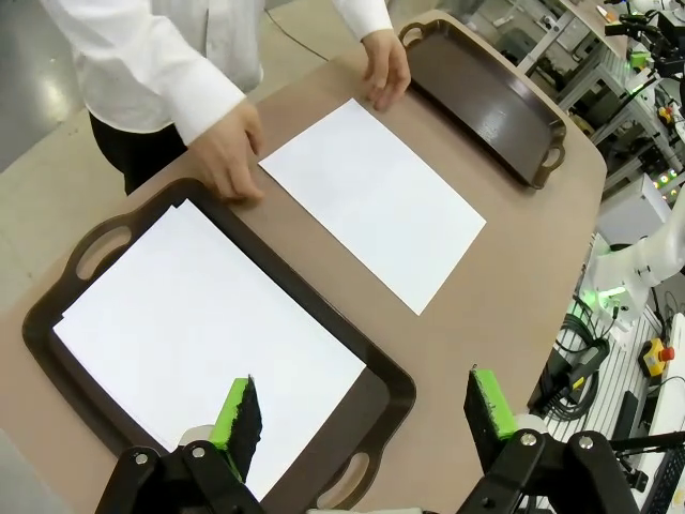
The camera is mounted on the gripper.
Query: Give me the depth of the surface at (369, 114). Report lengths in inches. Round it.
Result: 23 in
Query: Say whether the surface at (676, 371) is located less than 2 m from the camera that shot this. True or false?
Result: true
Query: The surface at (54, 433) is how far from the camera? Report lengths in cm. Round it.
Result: 31 cm
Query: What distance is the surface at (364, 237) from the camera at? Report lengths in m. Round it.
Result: 0.51 m
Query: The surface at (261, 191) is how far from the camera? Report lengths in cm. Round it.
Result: 49 cm
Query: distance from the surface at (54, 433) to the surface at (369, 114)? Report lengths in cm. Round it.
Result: 63 cm
